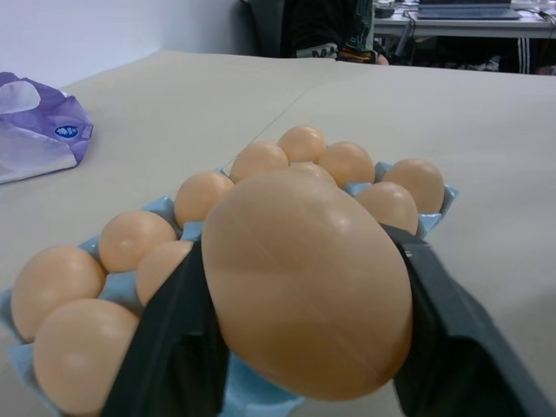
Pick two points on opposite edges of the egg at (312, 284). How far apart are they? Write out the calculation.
Real size ≈ 3.9 cm
Endpoints: (216, 312), (402, 259)
Apparent size = √((402 − 216)² + (312 − 259)²) = 193 px
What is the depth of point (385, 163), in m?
0.233
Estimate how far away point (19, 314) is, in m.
0.149
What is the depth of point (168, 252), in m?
0.150
